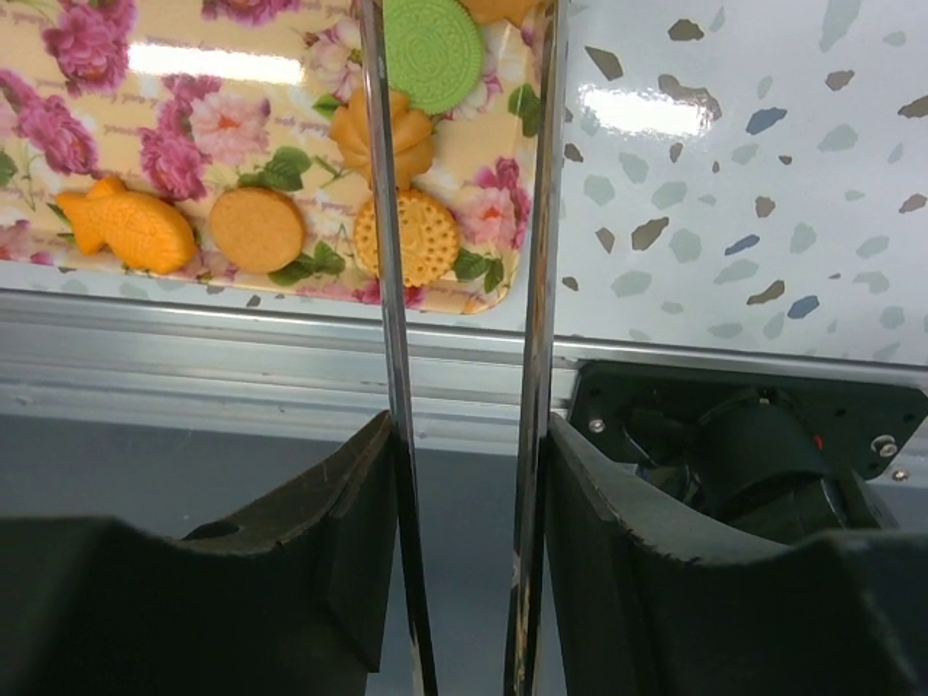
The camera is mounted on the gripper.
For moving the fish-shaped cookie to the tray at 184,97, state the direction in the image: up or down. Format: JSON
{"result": "up"}
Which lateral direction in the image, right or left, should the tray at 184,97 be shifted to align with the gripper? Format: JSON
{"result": "right"}
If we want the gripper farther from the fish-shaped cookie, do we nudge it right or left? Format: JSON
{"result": "right"}
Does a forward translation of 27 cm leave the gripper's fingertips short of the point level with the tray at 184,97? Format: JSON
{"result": false}
